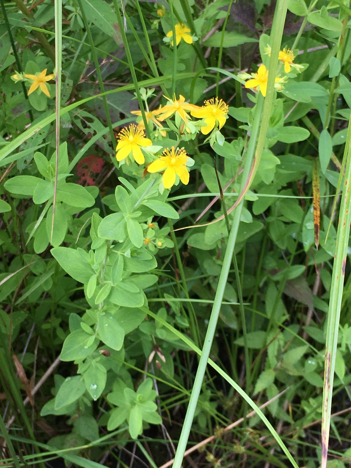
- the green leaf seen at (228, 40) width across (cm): 1
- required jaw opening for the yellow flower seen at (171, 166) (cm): 2
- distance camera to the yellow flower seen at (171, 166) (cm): 29
